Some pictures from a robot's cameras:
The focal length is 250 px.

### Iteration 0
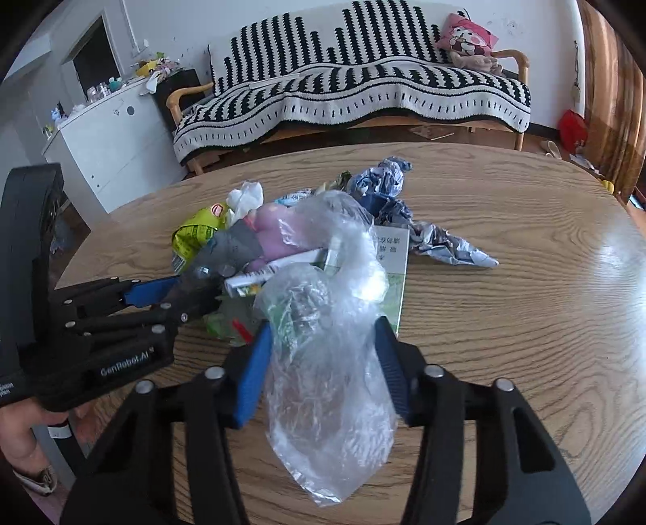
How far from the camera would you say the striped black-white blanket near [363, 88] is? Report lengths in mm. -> Its depth is about 721 mm.
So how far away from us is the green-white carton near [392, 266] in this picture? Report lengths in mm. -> Approximately 154 mm.
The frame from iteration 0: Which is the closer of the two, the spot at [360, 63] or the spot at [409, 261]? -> It looks like the spot at [409, 261] is nearer.
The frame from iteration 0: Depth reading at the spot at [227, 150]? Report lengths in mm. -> That's 947 mm.

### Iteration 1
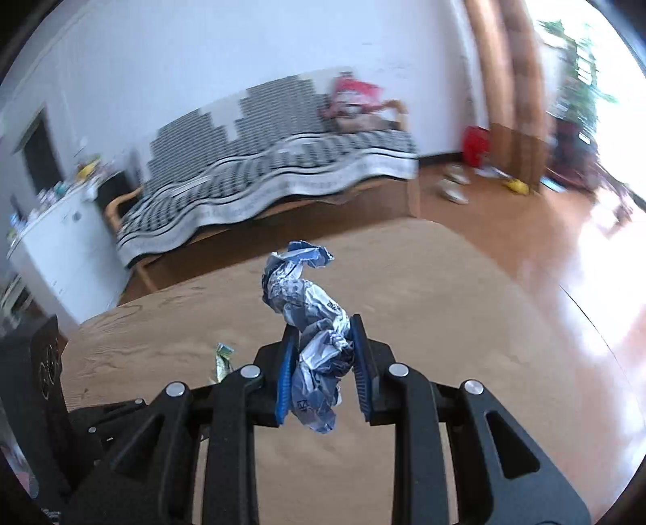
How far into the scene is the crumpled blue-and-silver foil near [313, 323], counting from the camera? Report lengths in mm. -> Its depth is about 100 mm.
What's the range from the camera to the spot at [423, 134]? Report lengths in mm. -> That's 1702 mm.
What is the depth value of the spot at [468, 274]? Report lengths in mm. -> 344 mm, roughly.
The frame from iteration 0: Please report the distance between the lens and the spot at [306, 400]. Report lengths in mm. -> 96 mm.
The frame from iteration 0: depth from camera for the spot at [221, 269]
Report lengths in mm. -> That's 154 mm.
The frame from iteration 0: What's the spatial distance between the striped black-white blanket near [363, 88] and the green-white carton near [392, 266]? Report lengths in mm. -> Close to 856 mm.
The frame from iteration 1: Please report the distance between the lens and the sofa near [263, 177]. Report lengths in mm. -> 1001 mm from the camera.
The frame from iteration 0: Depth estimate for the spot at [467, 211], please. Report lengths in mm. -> 212 mm.
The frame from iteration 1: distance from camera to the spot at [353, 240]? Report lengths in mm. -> Somewhere near 481 mm.
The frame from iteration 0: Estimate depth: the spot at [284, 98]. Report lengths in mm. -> It's roughly 772 mm from the lens.
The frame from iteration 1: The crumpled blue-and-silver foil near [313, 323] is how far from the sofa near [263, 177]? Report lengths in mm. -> That's roughly 1019 mm.
